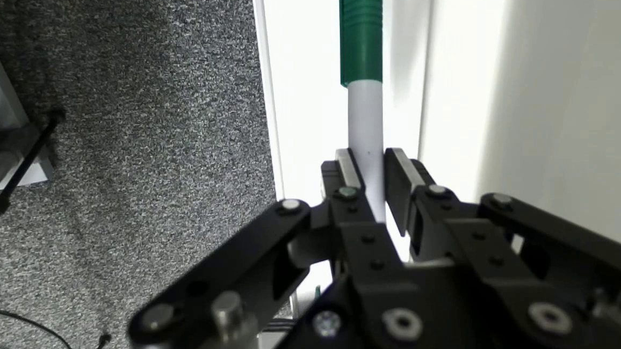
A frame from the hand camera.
The point at column 304, row 84 has a depth from the camera of 23.6cm.
Taking depth into account, the point at column 144, row 211 and the point at column 141, row 173 are 10.8cm apart.
The Euclidean distance from the point at column 0, row 128 to the point at column 232, row 135 measures 45.9cm.
The distance between the camera and the point at column 161, row 245 comes out to 100.9cm.
A string stretched from the point at column 304, row 84 to the point at column 609, row 212 would measure 37.9cm.
The z-distance from the camera to the point at column 609, row 212 is 39.5cm.
From the viewpoint of this photo, the point at column 0, row 128 is 74.0cm away.
